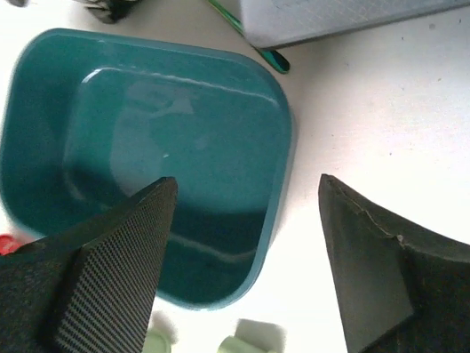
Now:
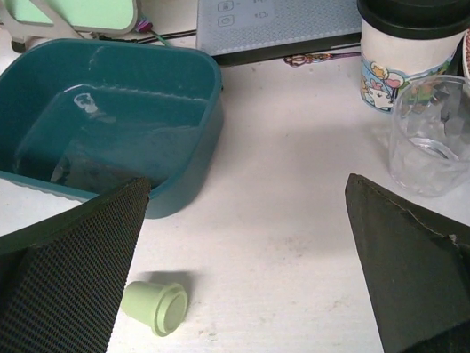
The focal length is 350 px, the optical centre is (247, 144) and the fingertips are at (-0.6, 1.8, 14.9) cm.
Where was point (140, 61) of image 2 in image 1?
[166, 59]
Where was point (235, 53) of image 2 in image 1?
[301, 40]
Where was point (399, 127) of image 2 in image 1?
out of view
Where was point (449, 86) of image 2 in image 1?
out of view
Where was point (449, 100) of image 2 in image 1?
out of view
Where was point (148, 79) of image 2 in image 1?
[184, 69]
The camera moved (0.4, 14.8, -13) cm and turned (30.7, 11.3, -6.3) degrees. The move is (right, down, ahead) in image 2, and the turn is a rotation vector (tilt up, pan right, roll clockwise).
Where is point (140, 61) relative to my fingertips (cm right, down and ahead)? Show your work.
Match in image 1: (166, 59)
Lens distortion: small
With the camera's turn undone = (166, 59) rotated by (-30.7, -11.3, 6.3) degrees = (86, 239)
Shift in y = 239 - 61 = 178 px
Pixels from centre = 239 - 144 = 95 px
Depth = (focal length · move down - pixels from centre · move ahead) / shift = (350 · 14.8 - 95 · (-13)) / 178 = (5180 - (-1235)) / 178 = 6415 / 178 = 36.0 cm
Right of the camera = (x - centre x) · depth / focal length = (140 - 247) · 36.0 / 350 = -11.0 cm
Down from the camera = (y - centre y) · depth / focal length = (61 - 144) · 36.0 / 350 = -8.5 cm
Offset = (right, down, depth) - fingertips = (-11.0, -8.5, 36.0) - (-0.6, 1.8, 14.9) = (-10.4, -10.3, 21.1) cm
Would the fingertips close on that exact spot? no
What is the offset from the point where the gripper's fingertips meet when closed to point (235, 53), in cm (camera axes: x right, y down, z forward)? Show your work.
Match in image 1: (301, 40)
Lens distortion: small
With the camera's turn undone = (301, 40) rotated by (-30.7, -11.3, 6.3) degrees = (230, 235)
Shift in y = 235 - 53 = 182 px
Pixels from centre = 235 - 144 = 91 px
Depth = (focal length · move down - pixels from centre · move ahead) / shift = (350 · 14.8 - 91 · (-13)) / 182 = (5180 - (-1183)) / 182 = 6363 / 182 = 35.0 cm
Right of the camera = (x - centre x) · depth / focal length = (235 - 247) · 35.0 / 350 = -1.2 cm
Down from the camera = (y - centre y) · depth / focal length = (53 - 144) · 35.0 / 350 = -9.1 cm
Offset = (right, down, depth) - fingertips = (-1.2, -9.1, 35.0) - (-0.6, 1.8, 14.9) = (-0.6, -10.9, 20.1) cm
Would the fingertips close on that exact spot? no
